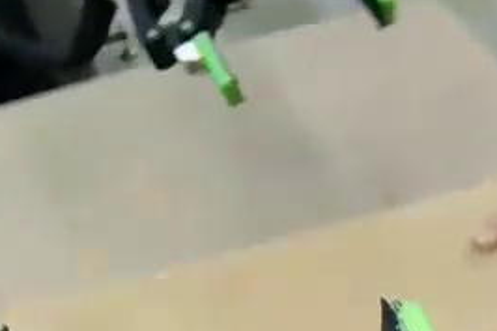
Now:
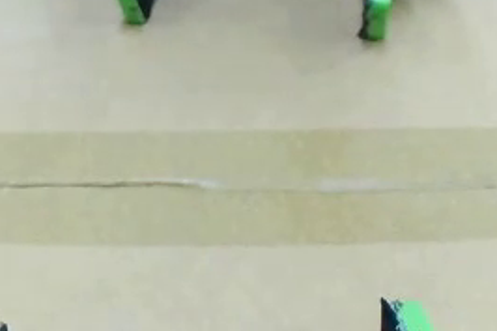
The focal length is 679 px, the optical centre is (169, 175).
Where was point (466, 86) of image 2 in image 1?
hidden
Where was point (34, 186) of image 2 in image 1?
out of view
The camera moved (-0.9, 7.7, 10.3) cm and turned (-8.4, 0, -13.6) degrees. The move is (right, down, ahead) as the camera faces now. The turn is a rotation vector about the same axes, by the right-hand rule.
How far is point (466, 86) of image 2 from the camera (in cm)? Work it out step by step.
Match in image 1: hidden, so can't triangulate
Depth by eye ~ 21.7 cm
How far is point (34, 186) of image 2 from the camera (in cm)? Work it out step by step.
Match in image 1: out of view, so can't triangulate
Depth by eye ~ 19.8 cm
